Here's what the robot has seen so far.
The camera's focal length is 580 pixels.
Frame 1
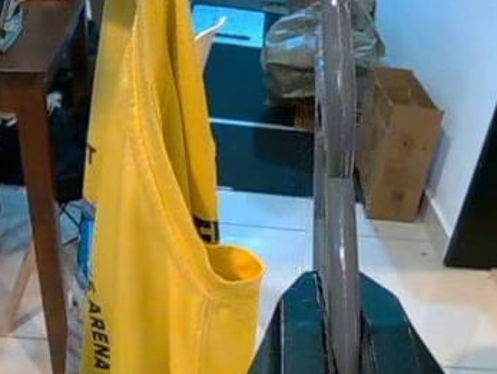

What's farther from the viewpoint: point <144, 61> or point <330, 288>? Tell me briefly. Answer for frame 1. Point <144, 61>, by depth.
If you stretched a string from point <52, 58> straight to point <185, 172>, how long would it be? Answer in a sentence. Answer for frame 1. I get 73.2 cm.
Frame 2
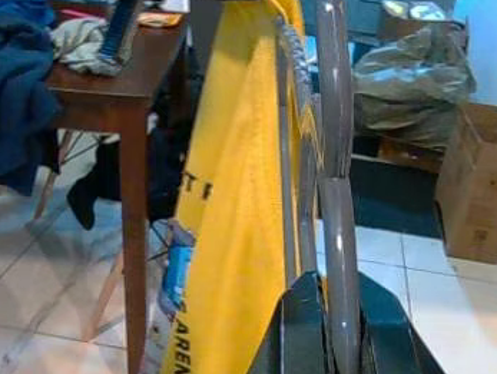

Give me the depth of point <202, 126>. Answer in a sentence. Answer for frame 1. I'd say 27.6 cm.
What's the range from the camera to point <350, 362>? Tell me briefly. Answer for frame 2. Close to 7.9 cm.
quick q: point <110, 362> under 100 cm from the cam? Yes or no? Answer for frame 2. No
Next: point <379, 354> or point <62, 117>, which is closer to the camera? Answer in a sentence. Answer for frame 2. Point <379, 354> is the nearer one.
